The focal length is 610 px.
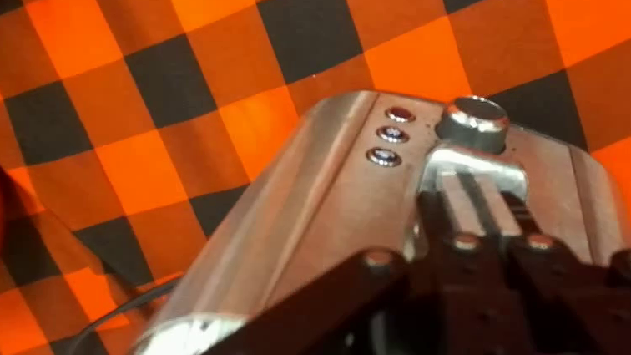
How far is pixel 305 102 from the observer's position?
11.57 inches

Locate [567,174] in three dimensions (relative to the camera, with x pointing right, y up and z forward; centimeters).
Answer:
(8.8, 0.1, 20.8)

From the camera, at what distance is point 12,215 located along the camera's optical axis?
0.38 m

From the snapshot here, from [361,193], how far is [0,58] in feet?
0.82

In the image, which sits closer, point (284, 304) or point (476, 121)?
point (284, 304)

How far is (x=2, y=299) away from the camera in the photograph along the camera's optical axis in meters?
0.40

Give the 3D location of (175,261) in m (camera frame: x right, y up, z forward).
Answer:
(-0.077, -0.046, 0.349)

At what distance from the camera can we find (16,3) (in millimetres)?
321

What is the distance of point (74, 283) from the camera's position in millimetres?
379

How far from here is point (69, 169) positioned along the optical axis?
339 mm

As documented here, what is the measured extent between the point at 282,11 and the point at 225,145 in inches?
2.97

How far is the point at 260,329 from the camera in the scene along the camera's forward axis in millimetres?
103

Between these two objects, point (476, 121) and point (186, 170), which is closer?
point (476, 121)

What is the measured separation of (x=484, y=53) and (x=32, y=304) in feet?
1.03

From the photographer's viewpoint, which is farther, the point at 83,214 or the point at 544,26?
the point at 83,214

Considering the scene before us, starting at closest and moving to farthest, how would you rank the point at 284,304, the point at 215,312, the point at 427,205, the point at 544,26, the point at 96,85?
1. the point at 284,304
2. the point at 215,312
3. the point at 427,205
4. the point at 544,26
5. the point at 96,85

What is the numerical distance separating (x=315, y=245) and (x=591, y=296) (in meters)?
0.07

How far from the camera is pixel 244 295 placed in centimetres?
14.2

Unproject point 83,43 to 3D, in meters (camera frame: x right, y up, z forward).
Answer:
(-0.119, 0.069, 0.318)

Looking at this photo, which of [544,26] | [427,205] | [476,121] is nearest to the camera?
[427,205]

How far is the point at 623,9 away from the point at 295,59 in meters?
0.14

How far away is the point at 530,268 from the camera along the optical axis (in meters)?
0.12

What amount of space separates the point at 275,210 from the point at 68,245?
0.788 ft
